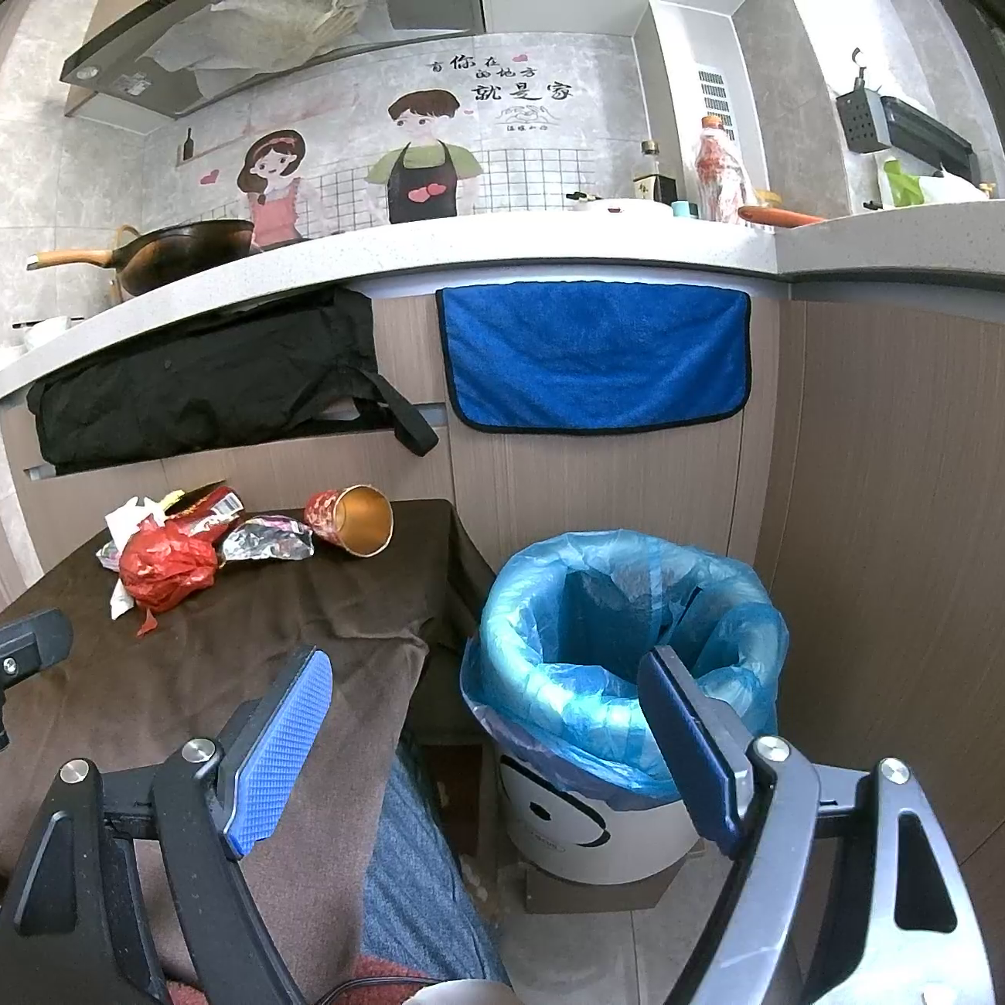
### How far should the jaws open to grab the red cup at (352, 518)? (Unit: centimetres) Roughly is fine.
About 9cm across.

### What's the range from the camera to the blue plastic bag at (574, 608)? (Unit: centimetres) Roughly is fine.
I'd say 40cm.

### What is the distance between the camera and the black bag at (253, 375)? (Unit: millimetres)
Its depth is about 517mm.

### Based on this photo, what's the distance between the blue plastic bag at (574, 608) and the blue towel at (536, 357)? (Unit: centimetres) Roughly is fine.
27cm or so.

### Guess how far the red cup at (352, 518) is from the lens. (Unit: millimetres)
The depth is 449mm.

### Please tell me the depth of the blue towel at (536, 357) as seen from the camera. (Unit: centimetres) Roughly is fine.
It's about 49cm away.

